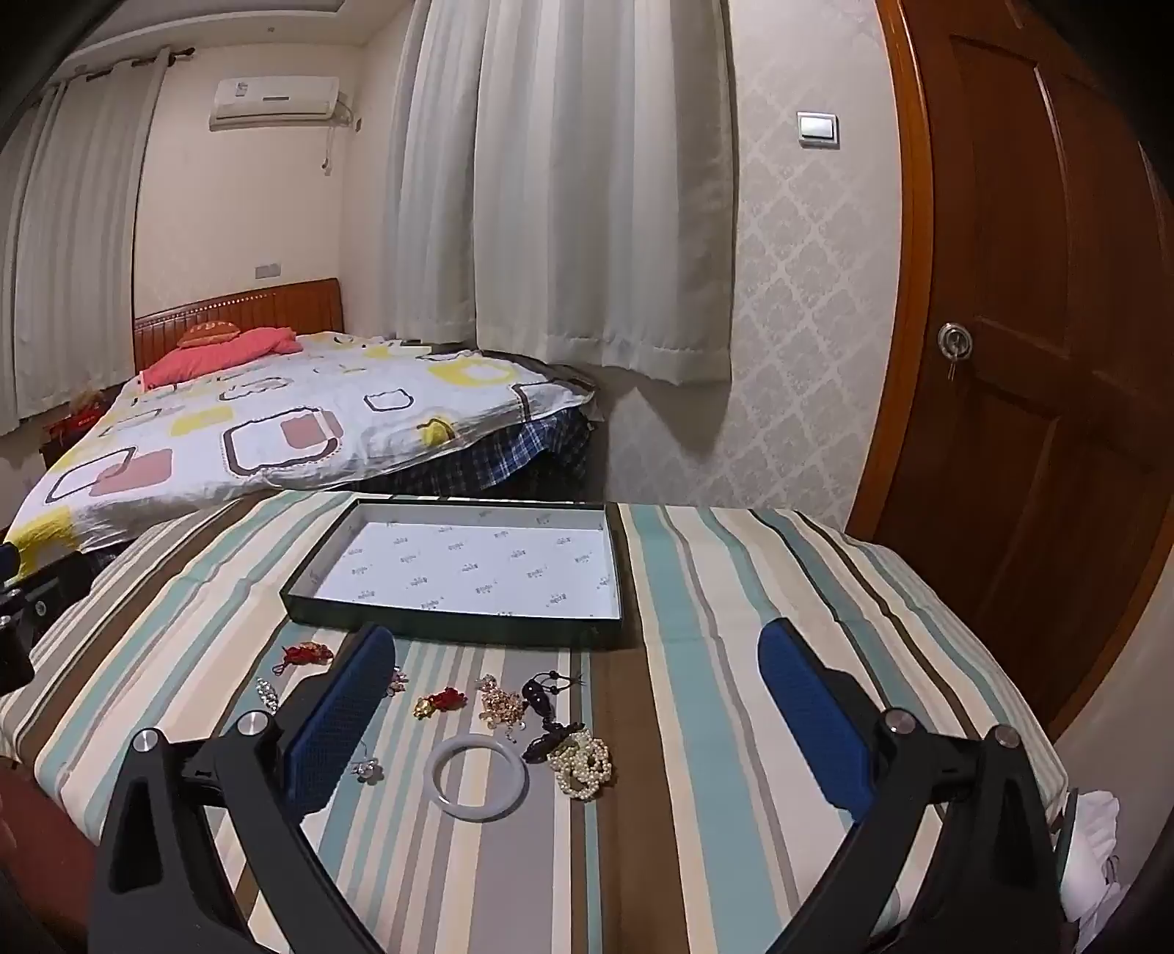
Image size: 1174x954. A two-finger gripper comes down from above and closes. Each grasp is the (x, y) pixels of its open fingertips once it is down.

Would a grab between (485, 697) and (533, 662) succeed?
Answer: No

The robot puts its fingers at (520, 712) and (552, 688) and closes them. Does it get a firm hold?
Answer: Yes

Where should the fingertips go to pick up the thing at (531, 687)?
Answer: [[511, 701], [562, 696]]

